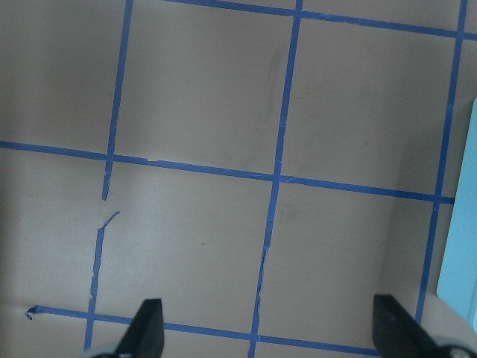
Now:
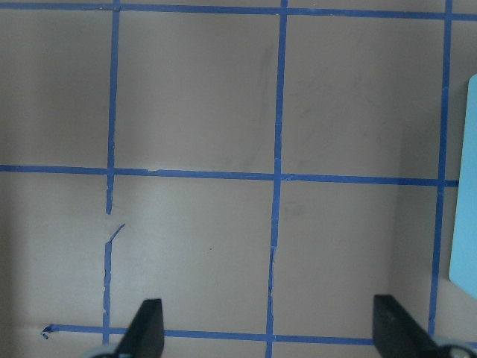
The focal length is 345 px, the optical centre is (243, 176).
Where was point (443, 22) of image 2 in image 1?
[454, 40]
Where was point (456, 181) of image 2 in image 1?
[452, 198]
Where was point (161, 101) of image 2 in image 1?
[167, 92]
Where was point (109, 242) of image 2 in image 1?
[102, 228]
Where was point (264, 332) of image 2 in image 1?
[249, 331]
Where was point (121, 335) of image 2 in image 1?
[105, 322]
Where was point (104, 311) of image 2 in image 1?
[91, 297]
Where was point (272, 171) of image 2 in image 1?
[271, 172]
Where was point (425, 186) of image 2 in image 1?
[421, 200]
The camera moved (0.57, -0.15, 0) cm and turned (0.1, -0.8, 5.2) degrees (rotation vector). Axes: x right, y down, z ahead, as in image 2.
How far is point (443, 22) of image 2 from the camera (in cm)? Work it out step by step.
In image 1: (454, 40)
Lens distortion: small
Corrected for the turn = (454, 40) rotated by (-0.1, 0.8, -5.2) degrees = (447, 21)
Disparity in x = 447 - 443 = 4 px, too small to triangulate
Estimated depth ~ 49.4 cm
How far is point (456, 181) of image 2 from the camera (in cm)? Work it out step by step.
In image 1: (452, 198)
Lens distortion: small
Corrected for the turn = (452, 198) rotated by (-0.1, 0.8, -5.2) degrees = (460, 179)
Disparity in x = 460 - 456 = 4 px, too small to triangulate
Estimated depth ~ 50.3 cm
